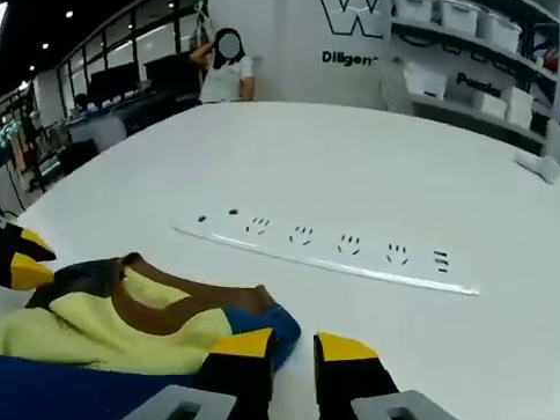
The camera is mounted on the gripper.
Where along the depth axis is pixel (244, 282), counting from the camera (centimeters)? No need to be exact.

17

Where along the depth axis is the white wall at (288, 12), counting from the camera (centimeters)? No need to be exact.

175

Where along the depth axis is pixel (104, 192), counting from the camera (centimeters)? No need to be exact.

31

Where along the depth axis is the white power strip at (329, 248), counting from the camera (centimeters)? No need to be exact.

20

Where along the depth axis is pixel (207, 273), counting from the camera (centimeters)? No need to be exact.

18

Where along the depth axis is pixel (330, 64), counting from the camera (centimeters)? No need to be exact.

195

